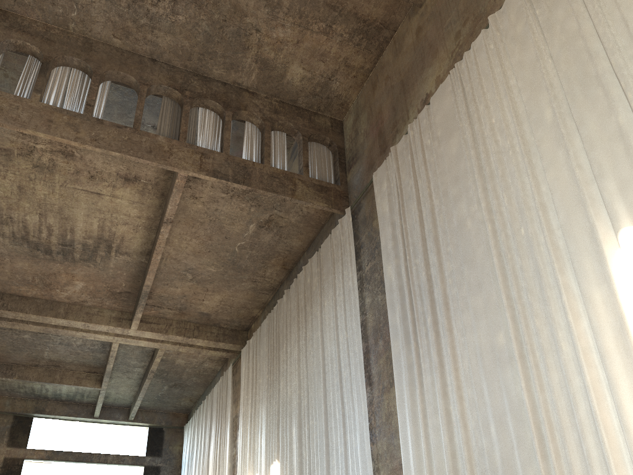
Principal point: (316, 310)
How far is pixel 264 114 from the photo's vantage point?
11.9 metres

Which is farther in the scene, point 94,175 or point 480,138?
point 94,175

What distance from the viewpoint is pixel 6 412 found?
22158 millimetres

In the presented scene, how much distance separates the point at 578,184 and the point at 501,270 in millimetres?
1329

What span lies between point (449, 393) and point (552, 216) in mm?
2605

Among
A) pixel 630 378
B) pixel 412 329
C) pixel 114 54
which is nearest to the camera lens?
pixel 630 378

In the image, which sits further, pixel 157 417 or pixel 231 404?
pixel 157 417

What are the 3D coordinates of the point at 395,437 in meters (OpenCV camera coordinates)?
(1.24, 1.98, 8.48)

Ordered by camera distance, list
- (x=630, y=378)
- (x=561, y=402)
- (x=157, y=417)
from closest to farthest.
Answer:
(x=630, y=378), (x=561, y=402), (x=157, y=417)

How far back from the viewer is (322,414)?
10.9m

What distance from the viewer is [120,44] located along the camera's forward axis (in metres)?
11.0

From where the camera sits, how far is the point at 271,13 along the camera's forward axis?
10.6m

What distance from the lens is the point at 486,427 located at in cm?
641

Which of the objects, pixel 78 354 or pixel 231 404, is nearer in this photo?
pixel 231 404

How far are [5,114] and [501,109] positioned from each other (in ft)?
26.5

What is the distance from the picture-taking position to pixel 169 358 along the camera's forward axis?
1942cm

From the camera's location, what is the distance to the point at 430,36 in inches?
379

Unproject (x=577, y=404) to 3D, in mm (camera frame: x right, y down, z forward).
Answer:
(2525, 906, 5252)

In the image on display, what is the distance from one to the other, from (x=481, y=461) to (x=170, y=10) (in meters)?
9.79

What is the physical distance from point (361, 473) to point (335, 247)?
192 inches

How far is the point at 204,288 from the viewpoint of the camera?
15.3 meters

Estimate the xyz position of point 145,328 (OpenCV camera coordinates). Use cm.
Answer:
(-515, 51, 1636)

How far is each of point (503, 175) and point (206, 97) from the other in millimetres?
7113
